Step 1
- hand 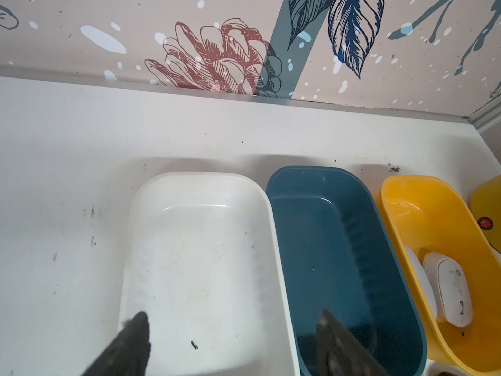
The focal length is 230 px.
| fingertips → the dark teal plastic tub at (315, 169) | 28.3 centimeters |
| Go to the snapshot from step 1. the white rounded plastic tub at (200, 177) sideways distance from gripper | left by 4.0 centimeters |
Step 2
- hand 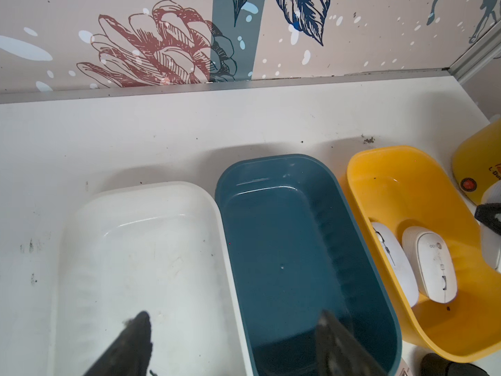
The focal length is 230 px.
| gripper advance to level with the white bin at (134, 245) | 16.8 centimeters |
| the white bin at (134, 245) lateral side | left |
